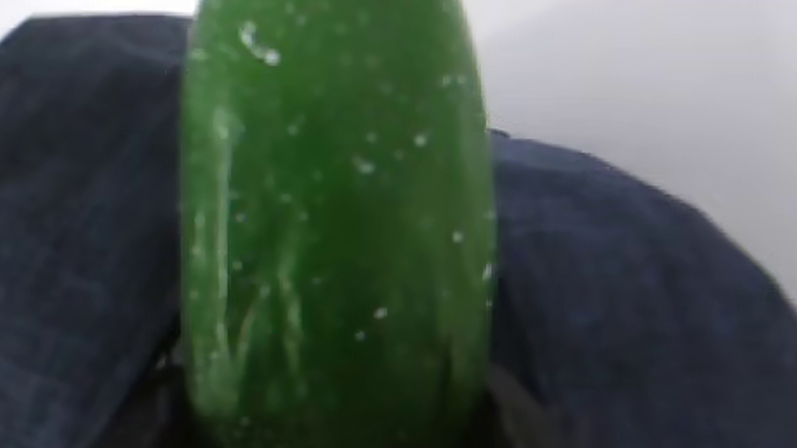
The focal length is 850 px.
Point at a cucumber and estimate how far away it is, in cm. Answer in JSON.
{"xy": [337, 181], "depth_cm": 9.1}
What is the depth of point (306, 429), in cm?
9.6
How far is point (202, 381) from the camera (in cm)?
10.0
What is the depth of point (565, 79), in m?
0.302
